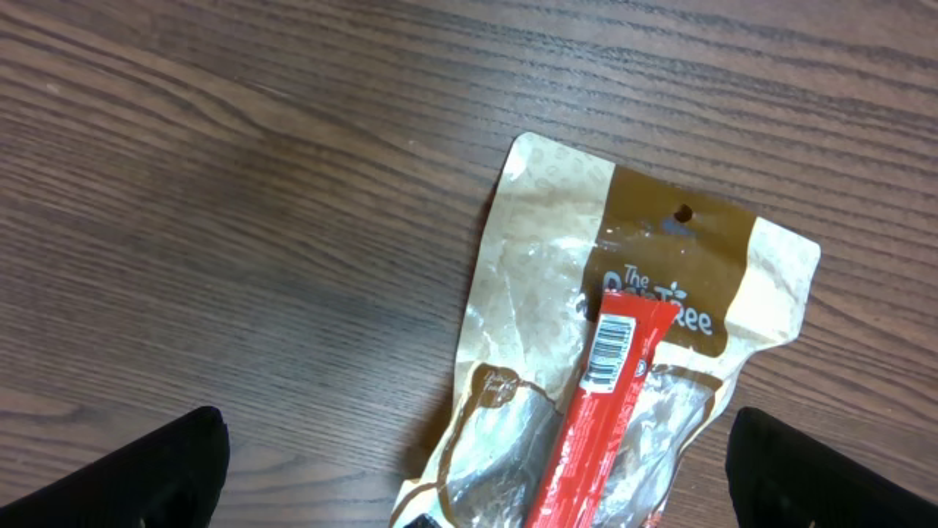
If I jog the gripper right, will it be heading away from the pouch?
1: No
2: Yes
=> 1
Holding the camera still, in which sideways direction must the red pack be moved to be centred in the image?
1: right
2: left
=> 2
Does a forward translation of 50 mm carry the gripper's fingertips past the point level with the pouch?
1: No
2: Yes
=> 1
